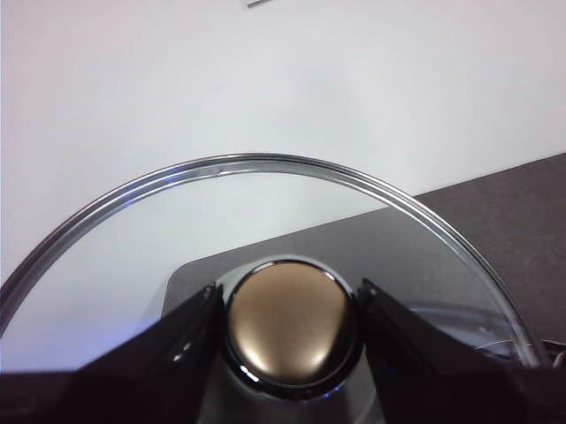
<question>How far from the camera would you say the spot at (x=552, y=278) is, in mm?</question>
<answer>About 650 mm.</answer>
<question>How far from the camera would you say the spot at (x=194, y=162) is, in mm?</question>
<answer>About 192 mm.</answer>
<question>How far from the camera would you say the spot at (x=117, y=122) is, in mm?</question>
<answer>About 736 mm.</answer>
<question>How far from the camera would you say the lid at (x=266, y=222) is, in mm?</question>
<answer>About 880 mm.</answer>
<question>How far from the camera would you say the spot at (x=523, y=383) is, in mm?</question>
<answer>About 57 mm.</answer>
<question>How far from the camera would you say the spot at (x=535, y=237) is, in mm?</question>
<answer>About 717 mm.</answer>
